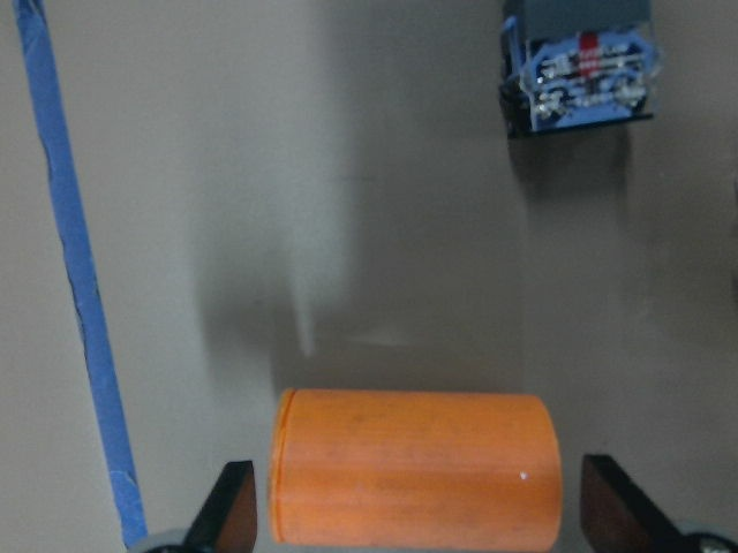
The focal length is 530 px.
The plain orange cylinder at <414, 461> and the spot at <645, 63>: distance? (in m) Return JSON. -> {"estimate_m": 0.124}
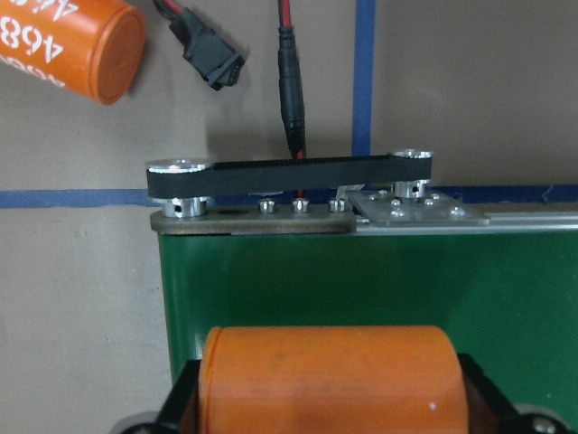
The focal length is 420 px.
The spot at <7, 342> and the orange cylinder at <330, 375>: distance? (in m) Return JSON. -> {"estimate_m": 0.223}
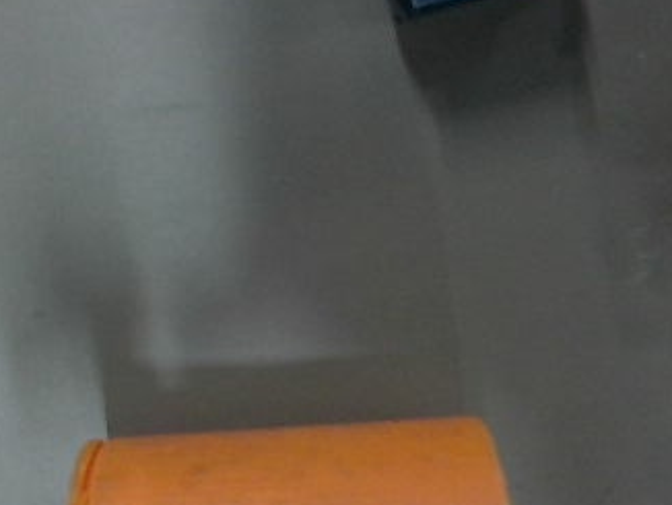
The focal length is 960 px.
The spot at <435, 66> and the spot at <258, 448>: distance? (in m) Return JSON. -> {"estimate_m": 0.086}
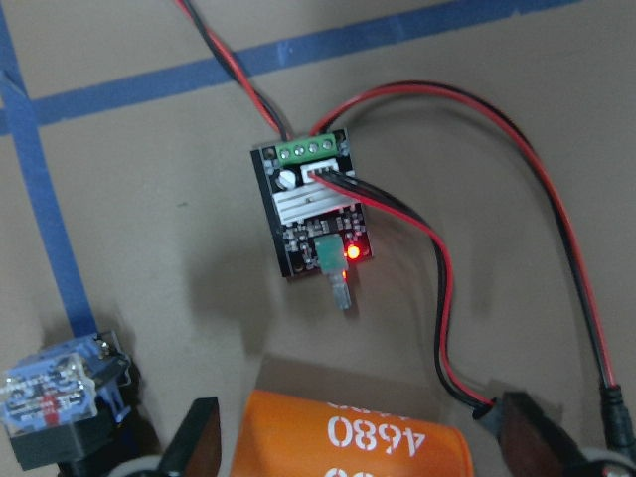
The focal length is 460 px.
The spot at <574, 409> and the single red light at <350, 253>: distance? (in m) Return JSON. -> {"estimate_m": 0.115}
